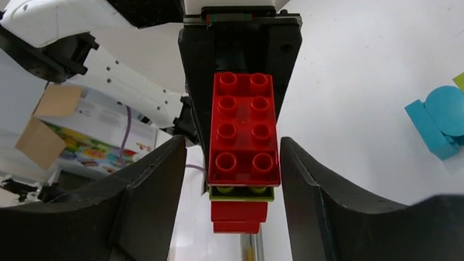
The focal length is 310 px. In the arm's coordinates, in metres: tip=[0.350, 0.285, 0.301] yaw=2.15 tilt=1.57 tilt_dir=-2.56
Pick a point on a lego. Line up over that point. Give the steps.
Lego: at (242, 144)
Going straight down, the gripper lands at: (445, 250)
Offset right in the picture ≈ 0.013 m (measured in the arm's xy plane; from this camera angle, the point appears left of the landing spot)
Offset up in the picture ≈ -0.010 m (measured in the arm's xy plane; from this camera angle, the point appears above the landing spot)
Picture right, in the arm's axes = (cos(yaw), sin(yaw)) = (cos(2.15), sin(2.15)) = (-0.547, 0.837)
Picture up, in the arm's axes = (-sin(yaw), cos(yaw)) = (-0.837, -0.547)
Move = offset right × picture right + offset up × picture up = 0.013 × (-0.547, 0.837) + (-0.010) × (-0.837, -0.547) = (0.001, 0.016) m
New position = tip + move = (0.350, 0.285) + (0.001, 0.016) = (0.351, 0.301) m
Distance to move = √(0.001² + 0.016²) = 0.016 m
Lined up to begin with (within 0.02 m)? 0.016 < 0.02, so yes
